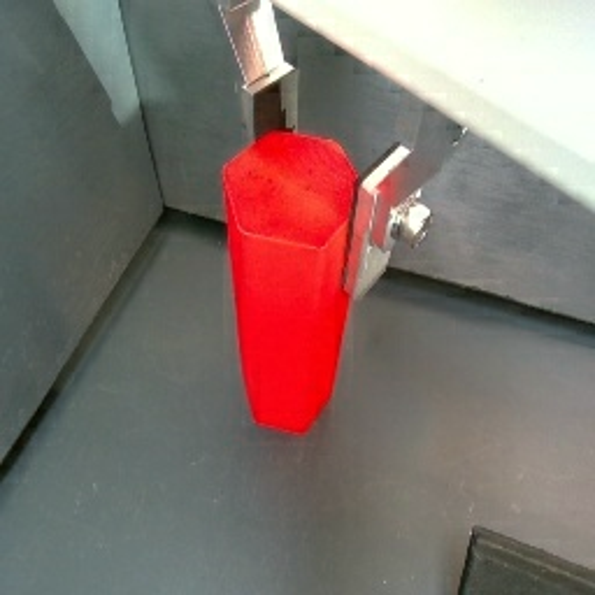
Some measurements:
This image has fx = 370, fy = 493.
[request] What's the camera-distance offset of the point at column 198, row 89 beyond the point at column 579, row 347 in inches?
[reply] 1.7
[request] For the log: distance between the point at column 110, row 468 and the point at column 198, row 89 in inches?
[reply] 7.6
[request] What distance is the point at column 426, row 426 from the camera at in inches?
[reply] 7.5
